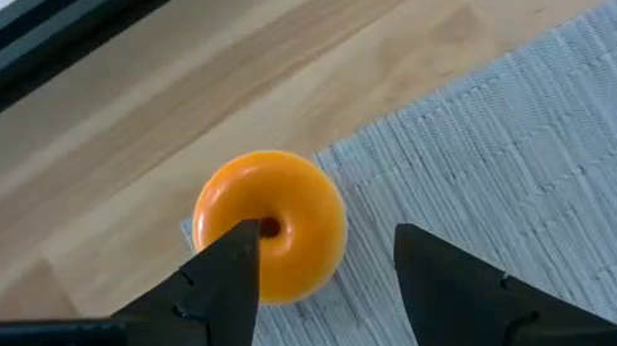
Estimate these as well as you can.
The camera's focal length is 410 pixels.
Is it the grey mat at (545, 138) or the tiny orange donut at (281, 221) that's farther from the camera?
The grey mat
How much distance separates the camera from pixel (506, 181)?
6 inches
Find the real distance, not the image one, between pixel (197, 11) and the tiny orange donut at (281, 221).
4 inches
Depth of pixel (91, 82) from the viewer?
6 inches
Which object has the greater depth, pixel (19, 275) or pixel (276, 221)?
Pixel (19, 275)
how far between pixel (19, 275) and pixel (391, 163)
6 inches
